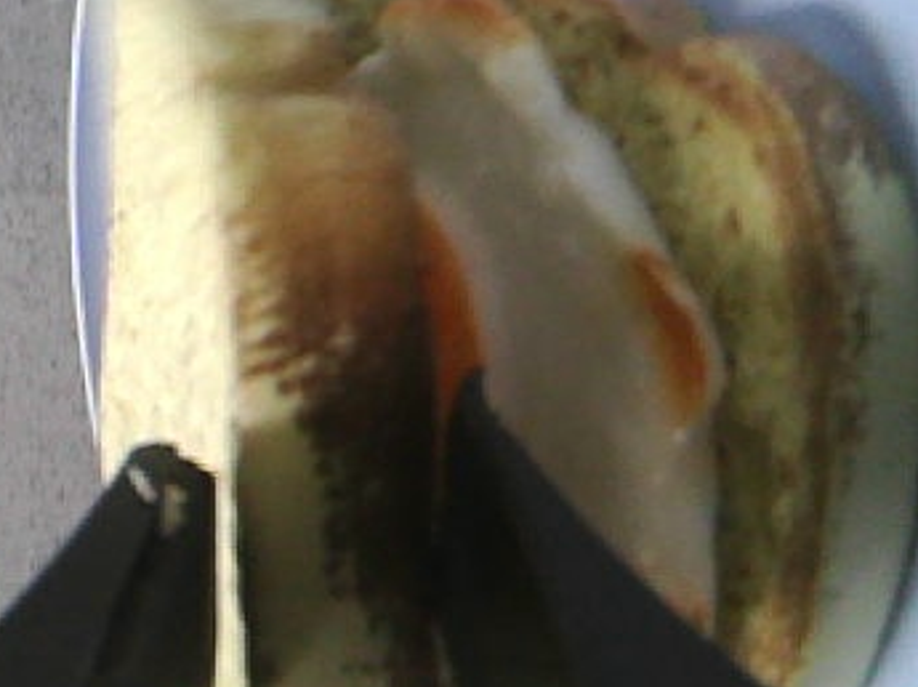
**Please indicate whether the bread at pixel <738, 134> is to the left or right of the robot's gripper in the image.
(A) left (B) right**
B

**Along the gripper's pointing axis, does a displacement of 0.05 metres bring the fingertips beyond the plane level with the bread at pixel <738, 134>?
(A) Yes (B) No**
A

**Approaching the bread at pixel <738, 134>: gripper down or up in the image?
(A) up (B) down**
A

